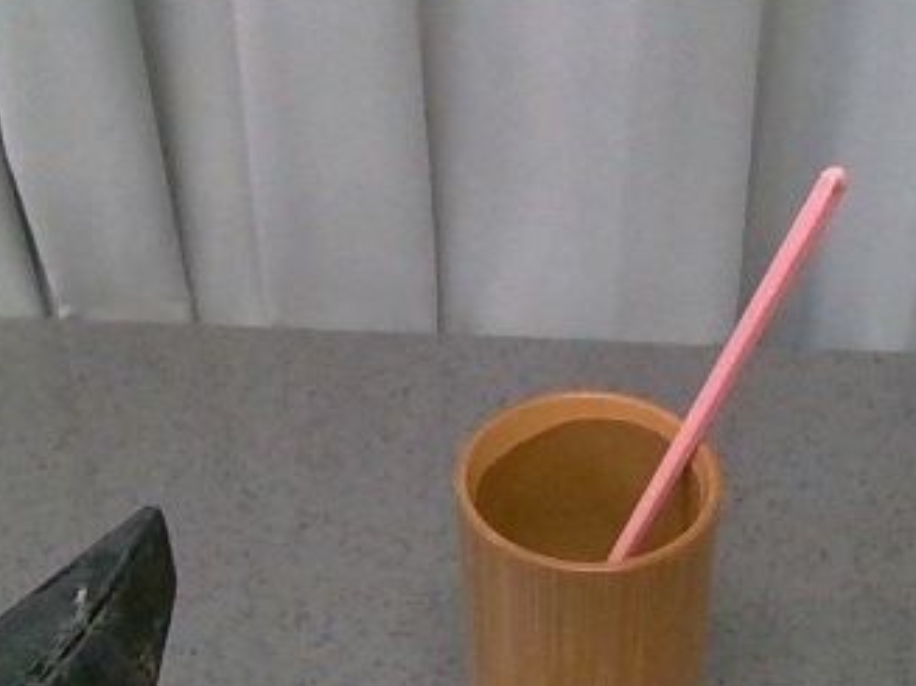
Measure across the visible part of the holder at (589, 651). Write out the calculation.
Actual span: about 7.4 cm
Edges: (469, 614), (707, 614)
Span in the image = 707 - 469 = 238 px
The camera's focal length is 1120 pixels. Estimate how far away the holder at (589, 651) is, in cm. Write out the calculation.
Depth = focal length * actual span / span in the image = 1120 * 7.4 / 238 = 34.8 cm
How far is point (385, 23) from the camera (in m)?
0.541
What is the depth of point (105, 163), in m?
0.585
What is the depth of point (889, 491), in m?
0.525
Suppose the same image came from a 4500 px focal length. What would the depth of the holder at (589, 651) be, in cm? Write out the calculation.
Depth = focal length * actual span / span in the image = 4500 * 7.4 / 238 = 139.9 cm
